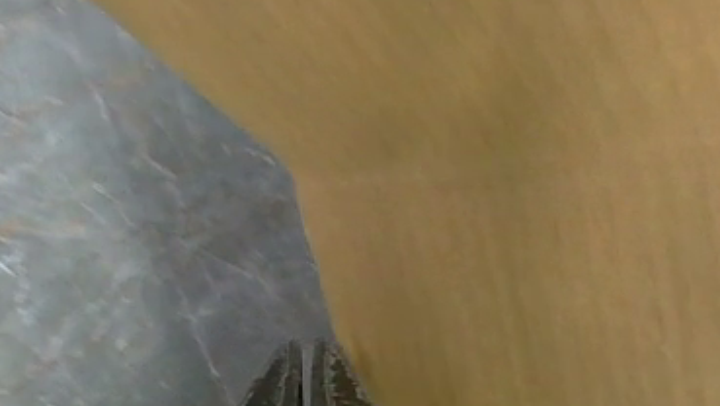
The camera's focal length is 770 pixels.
| the brown paper box near (658,313) left or right of hand | Right. |
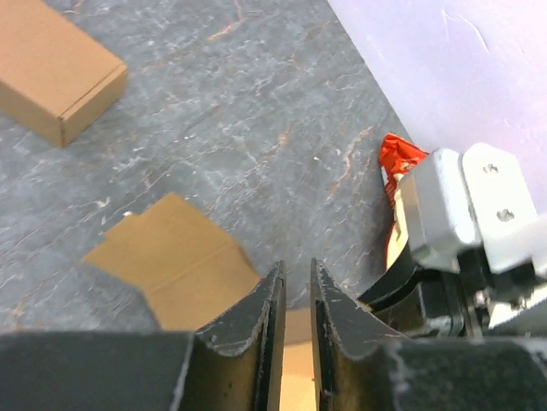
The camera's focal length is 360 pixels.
| the cardboard near (60,79) left or right of hand | Left. |
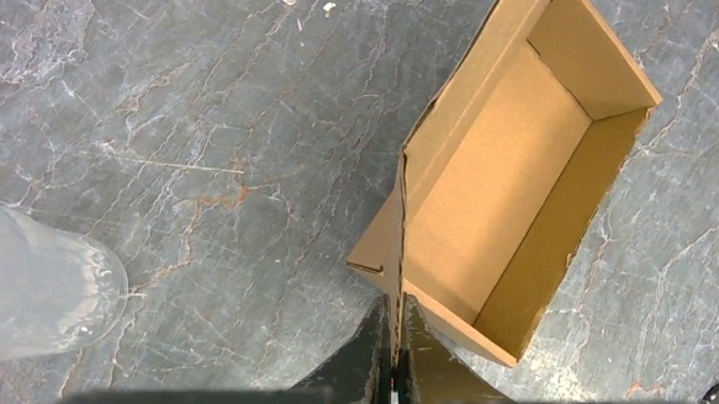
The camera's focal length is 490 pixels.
| the box near (516,152) left or right of hand | Right. |
